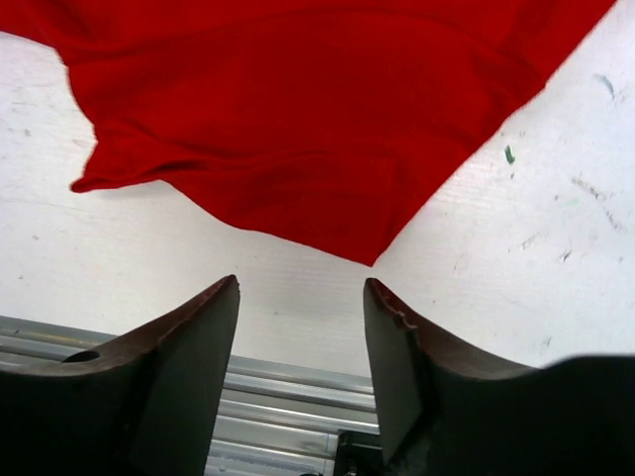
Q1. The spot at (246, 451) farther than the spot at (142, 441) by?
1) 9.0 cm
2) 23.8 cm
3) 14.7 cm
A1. 2

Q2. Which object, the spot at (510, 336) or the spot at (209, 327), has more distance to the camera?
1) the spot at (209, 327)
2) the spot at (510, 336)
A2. 2

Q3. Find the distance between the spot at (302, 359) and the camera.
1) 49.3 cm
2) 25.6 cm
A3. 2

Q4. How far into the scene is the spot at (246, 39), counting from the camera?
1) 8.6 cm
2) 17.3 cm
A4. 2

